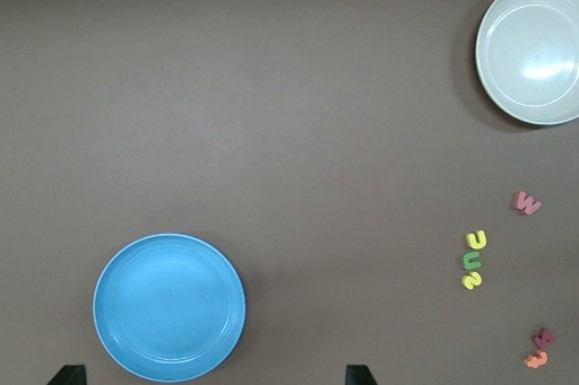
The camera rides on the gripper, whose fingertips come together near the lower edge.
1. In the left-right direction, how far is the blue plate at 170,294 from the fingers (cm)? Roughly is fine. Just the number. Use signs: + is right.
-9
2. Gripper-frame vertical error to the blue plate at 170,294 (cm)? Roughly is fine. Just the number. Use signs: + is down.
9
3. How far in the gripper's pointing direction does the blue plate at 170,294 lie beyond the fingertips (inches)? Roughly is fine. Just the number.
17
